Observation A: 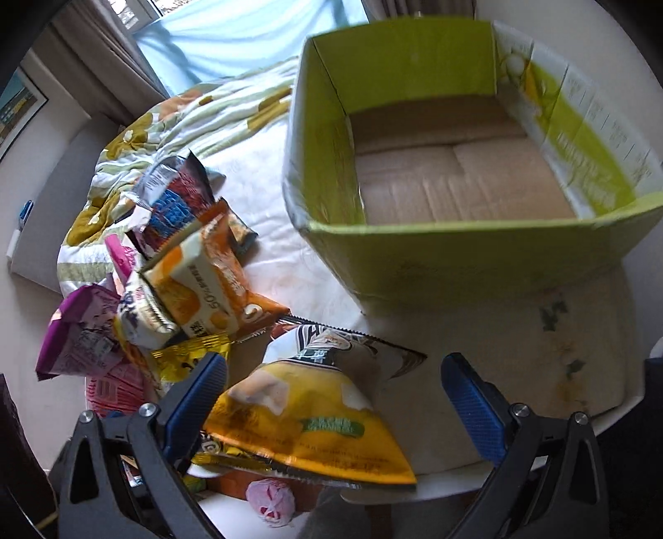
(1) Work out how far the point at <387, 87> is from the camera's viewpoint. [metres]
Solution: It's about 0.257 meters away.
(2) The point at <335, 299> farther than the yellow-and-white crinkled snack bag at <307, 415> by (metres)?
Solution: By about 0.103 meters.
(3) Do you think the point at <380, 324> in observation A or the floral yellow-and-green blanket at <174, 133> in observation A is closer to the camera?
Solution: The nearer one is the point at <380, 324> in observation A.
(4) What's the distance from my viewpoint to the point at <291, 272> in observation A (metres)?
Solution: Roughly 0.237 meters.
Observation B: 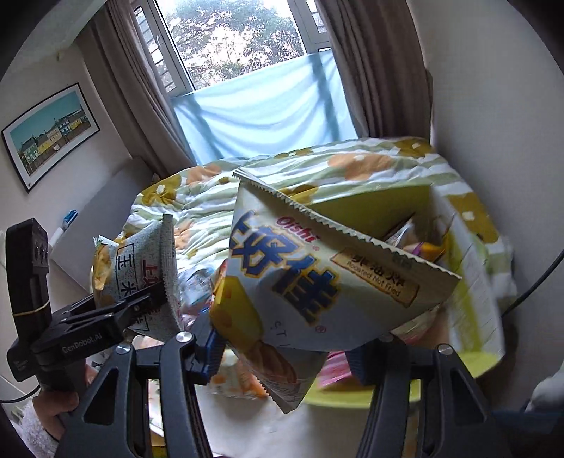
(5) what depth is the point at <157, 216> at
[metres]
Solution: I'd estimate 1.146 meters.
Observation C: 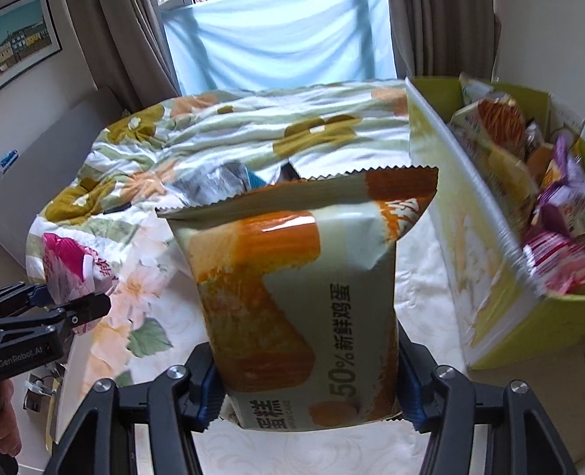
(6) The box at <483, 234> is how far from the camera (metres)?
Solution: About 0.128 meters from the camera.
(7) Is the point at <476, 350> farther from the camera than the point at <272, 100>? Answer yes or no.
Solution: no
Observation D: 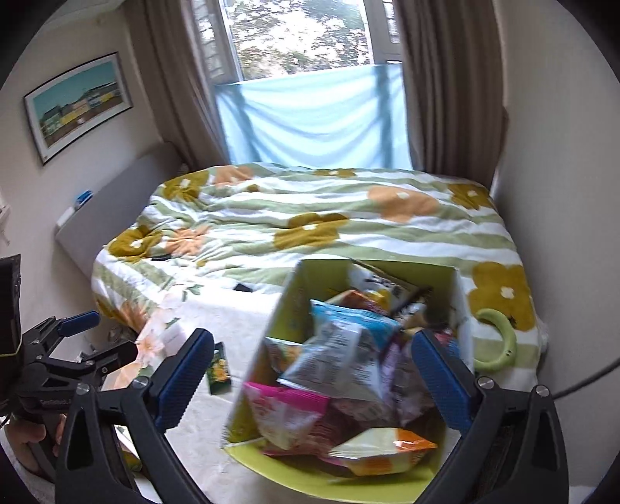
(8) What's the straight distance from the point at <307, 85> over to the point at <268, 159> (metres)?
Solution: About 0.624 meters, straight-line.
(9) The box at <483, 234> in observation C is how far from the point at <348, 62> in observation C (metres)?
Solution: That's roughly 1.527 meters.
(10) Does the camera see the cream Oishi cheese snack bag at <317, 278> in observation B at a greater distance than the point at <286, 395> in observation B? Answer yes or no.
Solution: no
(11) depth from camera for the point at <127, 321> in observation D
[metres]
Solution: 0.862 meters.
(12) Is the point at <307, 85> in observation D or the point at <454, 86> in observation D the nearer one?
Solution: The point at <454, 86> in observation D.
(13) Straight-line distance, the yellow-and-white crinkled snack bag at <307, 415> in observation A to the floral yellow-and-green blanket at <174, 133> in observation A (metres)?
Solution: About 1.197 meters apart.
